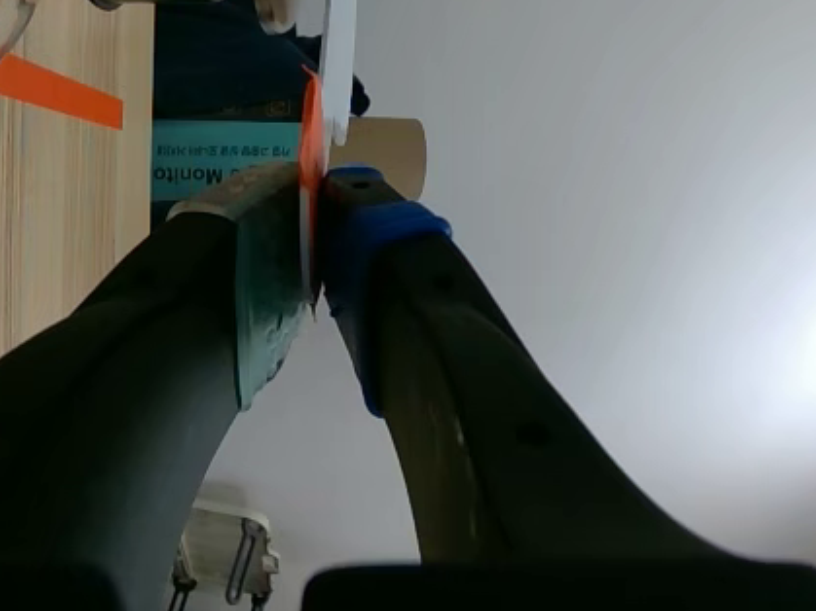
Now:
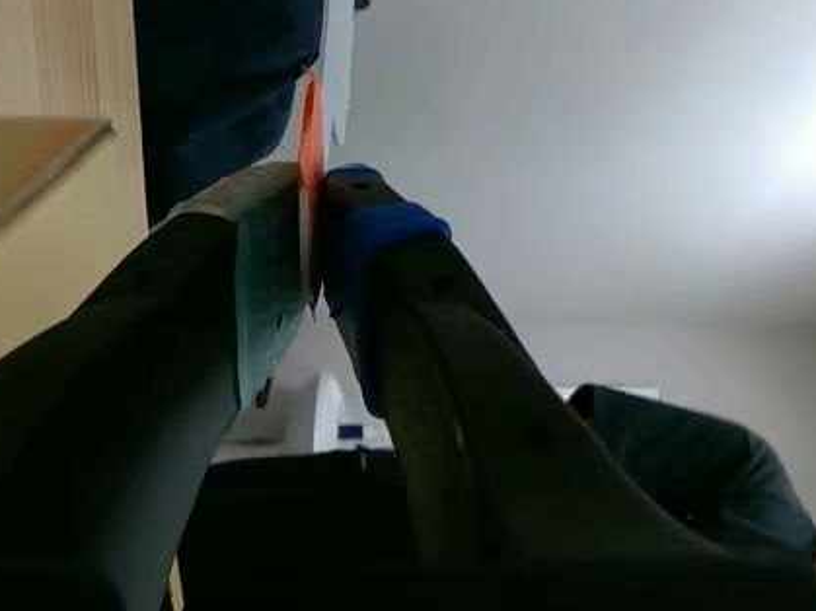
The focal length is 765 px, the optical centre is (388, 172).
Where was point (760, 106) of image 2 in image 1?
[753, 325]
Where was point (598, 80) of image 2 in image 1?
[592, 300]
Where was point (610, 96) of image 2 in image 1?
[604, 316]
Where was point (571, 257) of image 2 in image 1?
hidden
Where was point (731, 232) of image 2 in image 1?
[740, 456]
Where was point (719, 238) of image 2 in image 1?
[729, 463]
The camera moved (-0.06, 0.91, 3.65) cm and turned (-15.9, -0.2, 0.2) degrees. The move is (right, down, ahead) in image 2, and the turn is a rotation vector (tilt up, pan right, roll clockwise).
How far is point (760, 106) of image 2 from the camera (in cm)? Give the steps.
Match in image 1: (753, 325)
Lens distortion: small
With the camera's turn undone = (753, 325) rotated by (15.9, 0.2, -0.2) degrees = (751, 109)
Disparity in x = 751 - 760 = -9 px, too small to triangulate
Depth by eye ≈ 148.1 cm
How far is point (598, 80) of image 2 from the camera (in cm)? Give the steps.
Match in image 1: (592, 300)
Lens distortion: small
With the camera's turn undone = (592, 300) rotated by (15.9, 0.2, -0.2) degrees = (593, 85)
Disparity in x = 593 - 598 = -5 px, too small to triangulate
Depth by eye ≈ 143.8 cm
